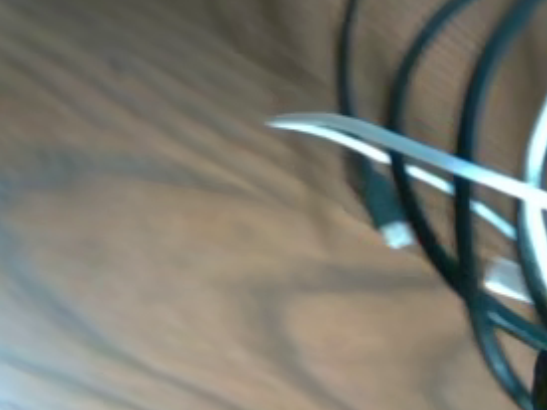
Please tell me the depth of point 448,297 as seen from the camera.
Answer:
Around 29.8cm.
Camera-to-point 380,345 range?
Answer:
Around 28.0cm.
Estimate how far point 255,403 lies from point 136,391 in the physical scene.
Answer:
Around 4.9cm.
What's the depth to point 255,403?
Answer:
Around 25.1cm.
